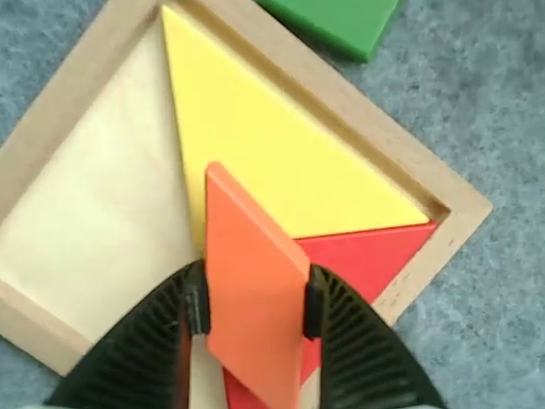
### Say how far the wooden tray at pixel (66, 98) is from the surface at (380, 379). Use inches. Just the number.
4.1

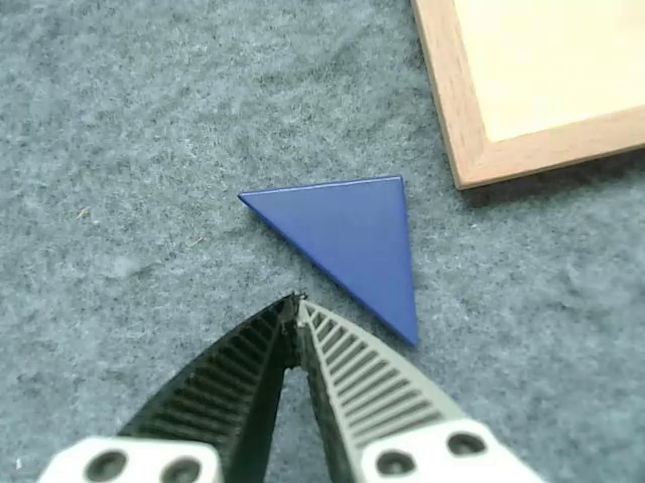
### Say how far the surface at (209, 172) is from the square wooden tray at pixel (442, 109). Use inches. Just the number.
2.8

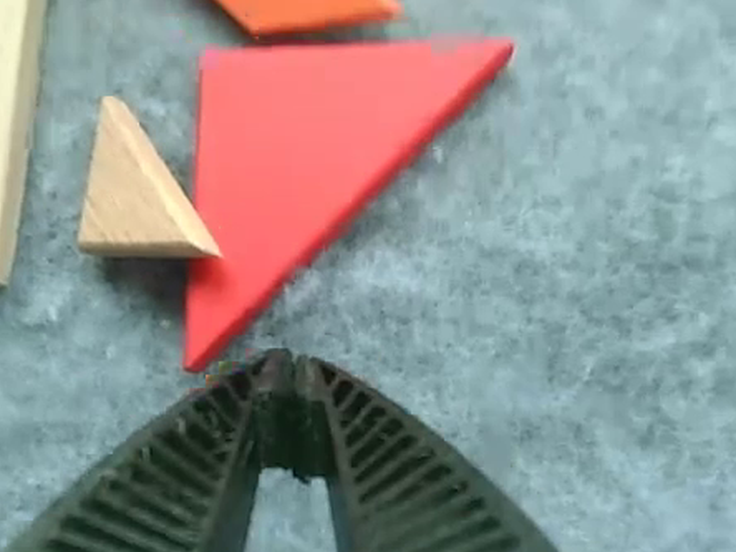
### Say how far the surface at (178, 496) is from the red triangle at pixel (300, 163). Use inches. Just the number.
3.2

